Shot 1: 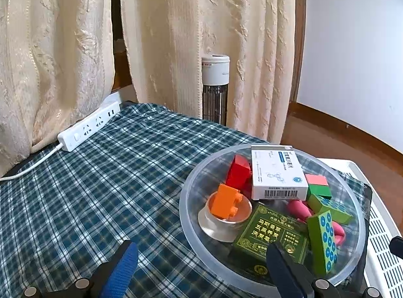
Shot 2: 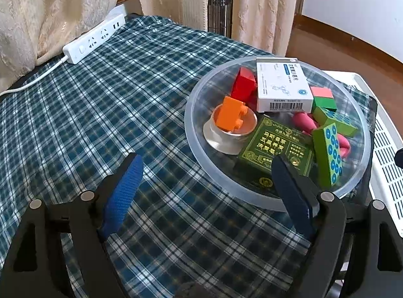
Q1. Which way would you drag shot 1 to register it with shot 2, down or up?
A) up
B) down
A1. A

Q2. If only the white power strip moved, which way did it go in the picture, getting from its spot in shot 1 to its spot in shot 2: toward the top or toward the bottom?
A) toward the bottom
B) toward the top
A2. B

